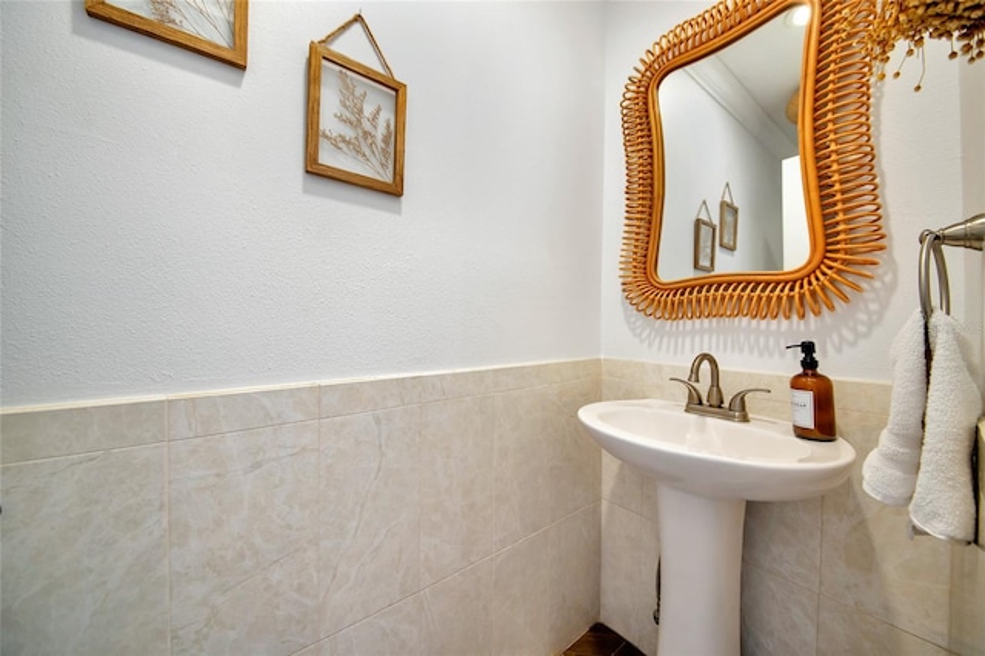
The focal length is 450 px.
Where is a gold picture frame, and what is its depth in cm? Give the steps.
Position in the image: (354, 122)
Opposite edges: (320, 42), (379, 190)
Span in pixels = sqrt((379 - 320)^2 + (190 - 42)^2) = 159 px
Physical span ≈ 31.1 cm
Distance from the camera = focal length * physical span / span in pixels = 450 * 31.1 / 159 = 88.0 cm
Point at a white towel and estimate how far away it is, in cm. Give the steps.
Position in the image: (902, 421)
Opposite edges: (888, 504), (919, 310)
Span in pixels = sqrt((919 - 888)^2 + (504 - 310)^2) = 196 px
Physical span ≈ 29.1 cm
Distance from the camera = focal length * physical span / span in pixels = 450 * 29.1 / 196 = 66.8 cm
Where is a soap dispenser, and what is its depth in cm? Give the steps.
Position in the image: (811, 399)
Opposite edges: (804, 342), (818, 439)
Span in pixels = sqrt((818 - 804)^2 + (439 - 342)^2) = 98 px
Physical span ≈ 19.7 cm
Distance from the camera = focal length * physical span / span in pixels = 450 * 19.7 / 98 = 90.5 cm
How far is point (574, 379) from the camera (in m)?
1.31
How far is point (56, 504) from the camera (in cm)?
63.9
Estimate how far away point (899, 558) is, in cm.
87.3
